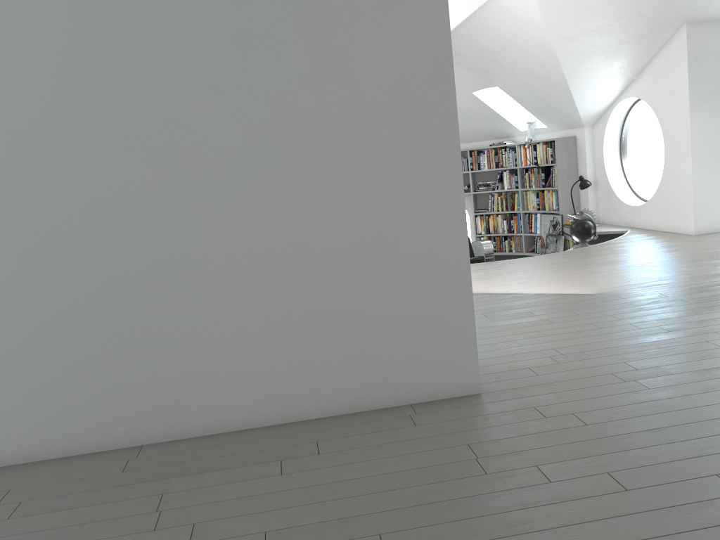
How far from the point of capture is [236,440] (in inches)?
113

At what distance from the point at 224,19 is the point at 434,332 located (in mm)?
1756

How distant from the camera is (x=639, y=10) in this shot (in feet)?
22.2

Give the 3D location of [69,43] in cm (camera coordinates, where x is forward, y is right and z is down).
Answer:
(270, -126, -90)

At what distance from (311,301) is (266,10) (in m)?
1.34

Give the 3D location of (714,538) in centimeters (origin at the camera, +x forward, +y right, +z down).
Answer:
(182, 103, 84)

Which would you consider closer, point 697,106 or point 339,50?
point 339,50

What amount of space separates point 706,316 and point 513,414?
6.57ft

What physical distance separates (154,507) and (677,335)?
119 inches

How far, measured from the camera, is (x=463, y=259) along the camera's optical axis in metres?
3.04

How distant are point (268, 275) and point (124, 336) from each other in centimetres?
71

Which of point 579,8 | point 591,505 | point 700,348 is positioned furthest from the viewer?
point 579,8

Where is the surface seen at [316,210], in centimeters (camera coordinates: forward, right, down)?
(292, -20, -19)

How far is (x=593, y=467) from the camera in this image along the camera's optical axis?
2.29 meters

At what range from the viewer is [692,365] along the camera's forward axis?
3208 millimetres

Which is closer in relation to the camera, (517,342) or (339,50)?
(339,50)

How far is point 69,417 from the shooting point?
288 cm

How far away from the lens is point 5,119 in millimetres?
2699

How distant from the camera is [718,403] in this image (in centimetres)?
272

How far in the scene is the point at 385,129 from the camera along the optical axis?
2921 millimetres

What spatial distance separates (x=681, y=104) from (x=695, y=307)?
13.2ft

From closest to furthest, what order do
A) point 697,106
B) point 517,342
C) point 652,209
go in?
point 517,342 < point 697,106 < point 652,209

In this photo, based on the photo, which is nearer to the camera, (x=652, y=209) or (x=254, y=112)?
(x=254, y=112)
